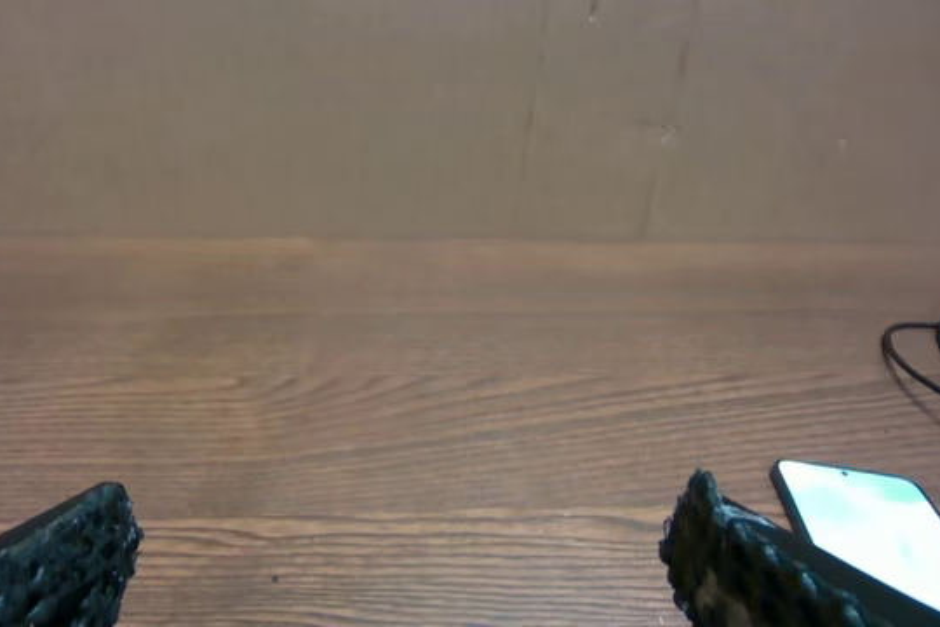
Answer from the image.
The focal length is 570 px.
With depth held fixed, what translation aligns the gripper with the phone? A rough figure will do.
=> 10 inches right / 6 inches down
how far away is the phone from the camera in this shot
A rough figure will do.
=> approximately 12 inches
